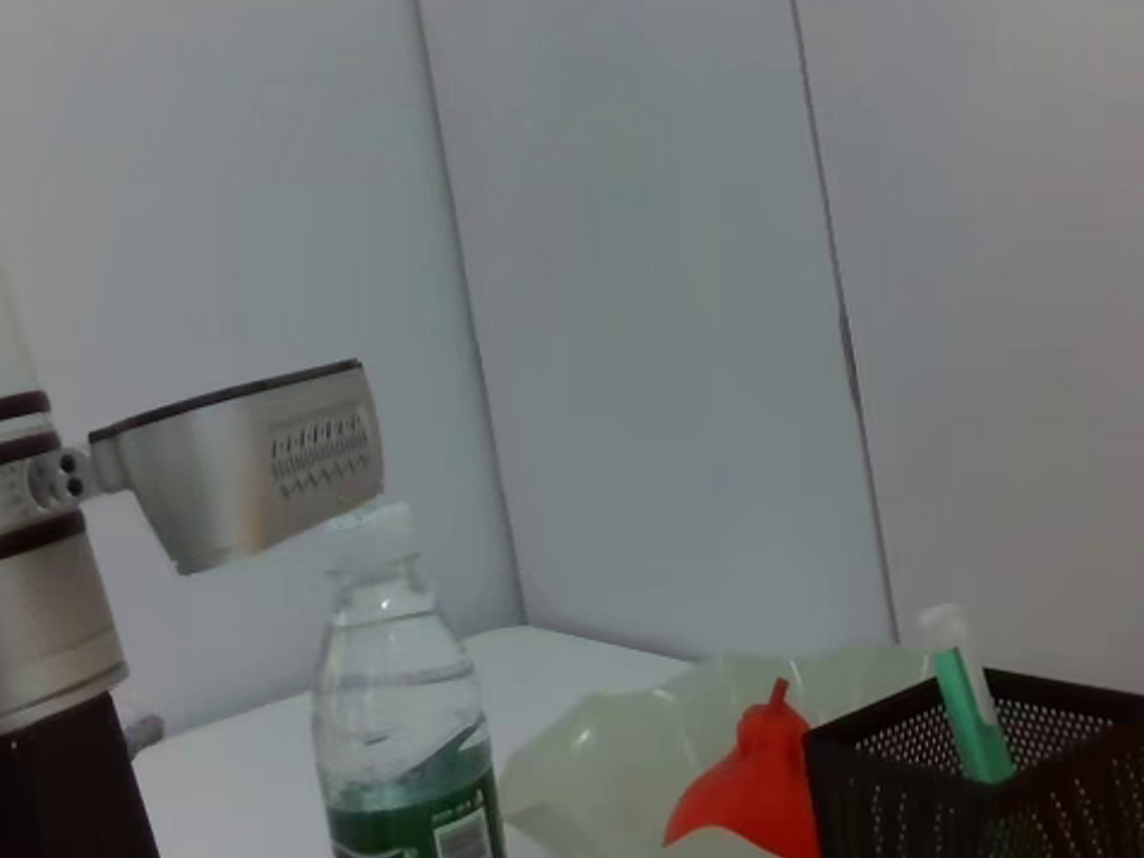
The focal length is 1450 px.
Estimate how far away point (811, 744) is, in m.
0.41
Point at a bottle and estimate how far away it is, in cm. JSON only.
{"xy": [399, 734], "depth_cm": 49.2}
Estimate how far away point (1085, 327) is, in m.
0.61
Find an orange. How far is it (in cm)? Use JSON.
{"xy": [747, 794], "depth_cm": 52.0}
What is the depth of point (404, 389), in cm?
102.9
